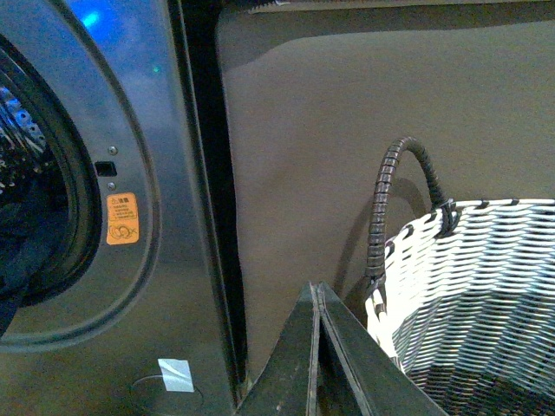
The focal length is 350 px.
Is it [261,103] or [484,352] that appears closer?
[261,103]

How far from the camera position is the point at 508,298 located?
0.397 metres

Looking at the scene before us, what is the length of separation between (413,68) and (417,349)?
0.341 meters

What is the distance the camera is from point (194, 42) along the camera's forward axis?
0.948ft

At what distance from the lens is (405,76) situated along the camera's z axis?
0.938 ft

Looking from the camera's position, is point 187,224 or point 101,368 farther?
point 101,368

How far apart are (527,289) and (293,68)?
1.155ft

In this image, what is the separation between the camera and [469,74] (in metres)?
0.282

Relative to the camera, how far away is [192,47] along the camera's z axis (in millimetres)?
287

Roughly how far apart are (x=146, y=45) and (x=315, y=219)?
0.221 metres

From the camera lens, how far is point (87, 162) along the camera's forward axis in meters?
0.334

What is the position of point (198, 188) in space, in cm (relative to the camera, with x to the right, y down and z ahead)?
(-7.7, -2.3, 33.6)

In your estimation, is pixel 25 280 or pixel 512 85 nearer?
pixel 512 85

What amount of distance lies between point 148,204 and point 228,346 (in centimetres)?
22.6

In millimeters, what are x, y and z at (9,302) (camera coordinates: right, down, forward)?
(-304, 102, 387)

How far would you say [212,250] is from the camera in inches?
14.81

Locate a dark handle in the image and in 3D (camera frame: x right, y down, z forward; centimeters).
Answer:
(380, 212), at (6.6, 0.0, 22.1)

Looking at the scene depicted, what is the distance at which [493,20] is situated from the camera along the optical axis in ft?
0.863
